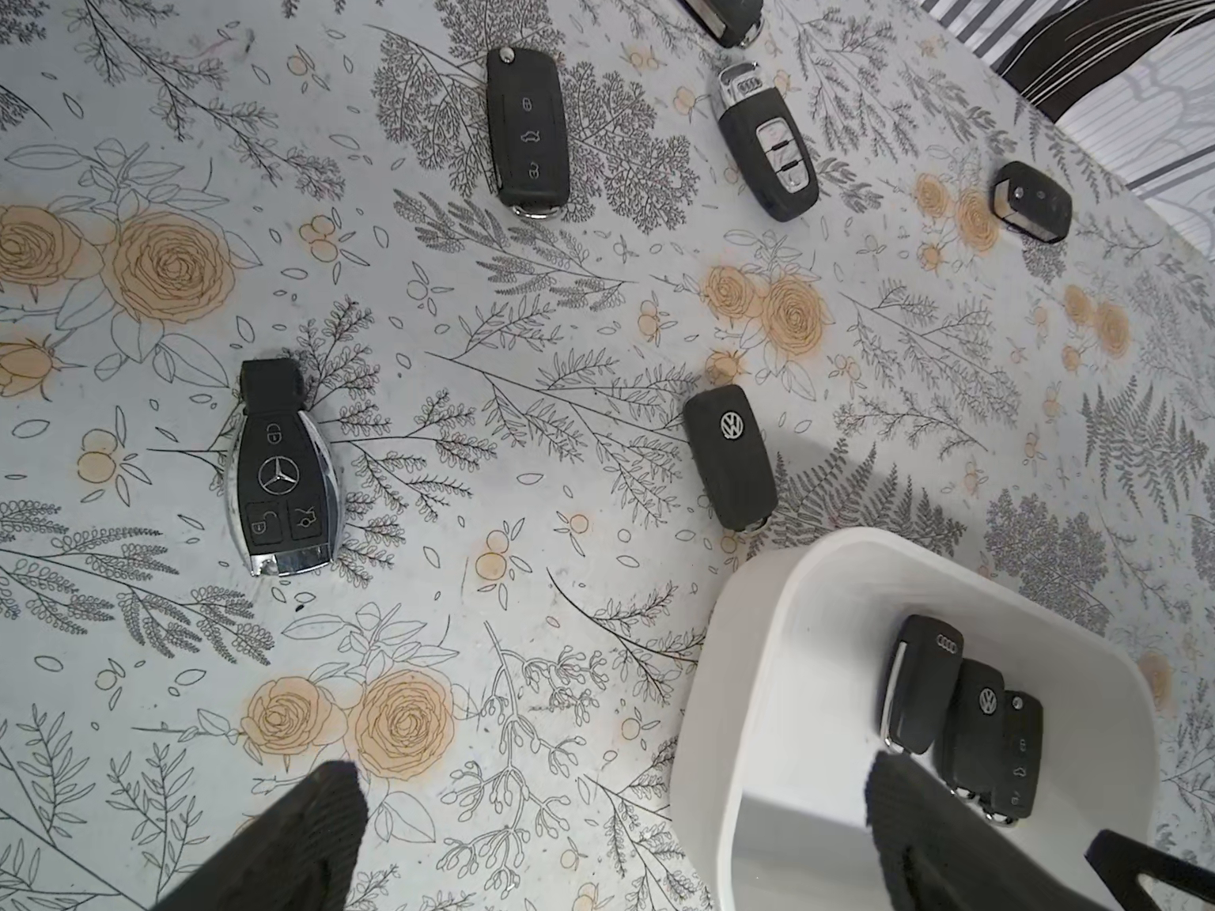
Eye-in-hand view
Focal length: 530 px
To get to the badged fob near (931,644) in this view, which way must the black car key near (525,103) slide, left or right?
Right.
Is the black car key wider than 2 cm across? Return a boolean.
True
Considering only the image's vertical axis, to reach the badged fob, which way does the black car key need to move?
Down.
